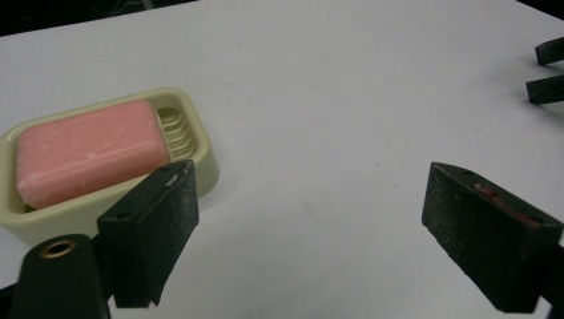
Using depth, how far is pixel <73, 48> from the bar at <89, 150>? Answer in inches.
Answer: 8.0 inches
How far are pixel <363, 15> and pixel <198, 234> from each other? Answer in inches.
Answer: 13.8 inches
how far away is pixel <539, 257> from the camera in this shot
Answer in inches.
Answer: 2.4 inches
